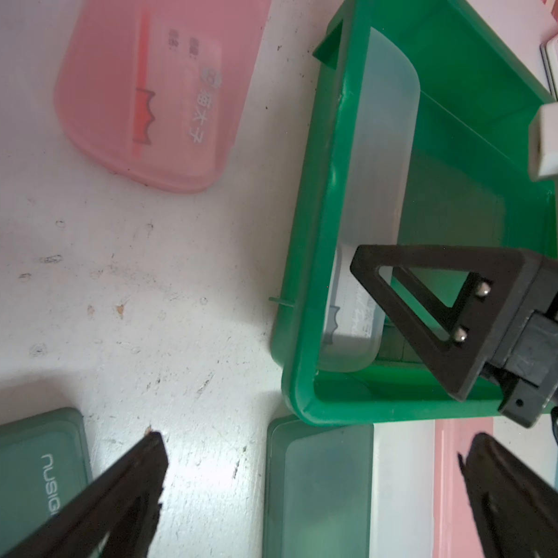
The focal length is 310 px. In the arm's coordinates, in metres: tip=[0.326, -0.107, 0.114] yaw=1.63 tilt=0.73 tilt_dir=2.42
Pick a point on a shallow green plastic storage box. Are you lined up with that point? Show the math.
Shallow green plastic storage box: at (473, 202)
Spot straight below the gripper: (222, 371)
Offset right in the picture: about 0.238 m
Offset up in the picture: about 0.119 m
Picture right, in the arm's axes = (cos(yaw), sin(yaw)) = (cos(1.63), sin(1.63)) = (-0.059, 0.998)
Picture up, in the arm's axes = (-sin(yaw), cos(yaw)) = (-0.998, -0.059)
Move = offset right * picture right + offset up * picture up = 0.238 * (-0.059, 0.998) + 0.119 * (-0.998, -0.059) = (-0.133, 0.231) m
Goal = tip + move = (0.326, -0.107) + (-0.133, 0.231) = (0.193, 0.124) m
Length of the move = sqrt((-0.133)^2 + 0.231^2) = 0.267 m
Lined up (within 0.02 m)? 0.267 >= 0.02, so no
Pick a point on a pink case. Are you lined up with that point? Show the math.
Pink case: at (156, 70)
Spot straight below the gripper: (222, 371)
Offset right in the picture: about -0.037 m
Offset up in the picture: about 0.141 m
Picture right, in the arm's axes = (cos(yaw), sin(yaw)) = (cos(1.63), sin(1.63)) = (-0.059, 0.998)
Picture up, in the arm's axes = (-sin(yaw), cos(yaw)) = (-0.998, -0.059)
Move = offset right * picture right + offset up * picture up = -0.037 * (-0.059, 0.998) + 0.141 * (-0.998, -0.059) = (-0.139, -0.045) m
Goal = tip + move = (0.326, -0.107) + (-0.139, -0.045) = (0.187, -0.152) m
Length of the move = sqrt((-0.139)^2 + (-0.045)^2) = 0.146 m
Lined up (within 0.02 m)? 0.146 >= 0.02, so no
